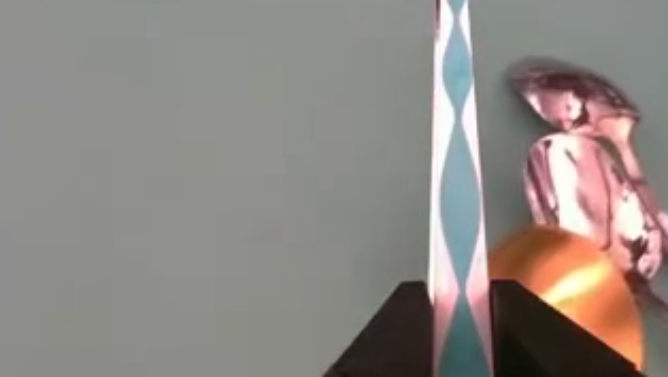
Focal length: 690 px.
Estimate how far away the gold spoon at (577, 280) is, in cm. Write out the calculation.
Real span: about 3.8 cm
Opposite edges: (508, 237), (641, 321)
Apparent span = sqrt((641 - 508)^2 + (321 - 237)^2) = 157 px
Distance = focal length * real span / apparent span = 690 * 3.8 / 157 = 16.7 cm
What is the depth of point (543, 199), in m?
0.192
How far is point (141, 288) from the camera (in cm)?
16.9
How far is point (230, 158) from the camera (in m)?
0.199
